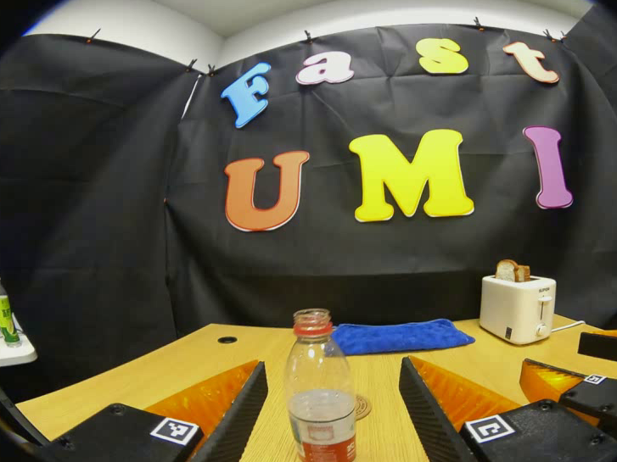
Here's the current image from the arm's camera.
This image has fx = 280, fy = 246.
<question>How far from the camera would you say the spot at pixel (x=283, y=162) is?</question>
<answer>33.1 inches</answer>
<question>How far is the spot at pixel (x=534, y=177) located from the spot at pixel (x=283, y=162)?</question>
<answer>30.3 inches</answer>
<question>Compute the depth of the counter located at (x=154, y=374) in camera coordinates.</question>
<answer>16.3 inches</answer>
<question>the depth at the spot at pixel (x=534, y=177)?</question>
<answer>21.5 inches</answer>
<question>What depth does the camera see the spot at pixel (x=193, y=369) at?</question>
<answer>18.1 inches</answer>
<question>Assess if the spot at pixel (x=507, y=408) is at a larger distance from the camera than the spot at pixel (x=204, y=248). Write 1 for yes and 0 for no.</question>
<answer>0</answer>
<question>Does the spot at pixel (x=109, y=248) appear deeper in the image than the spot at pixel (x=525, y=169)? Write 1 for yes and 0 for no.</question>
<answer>1</answer>
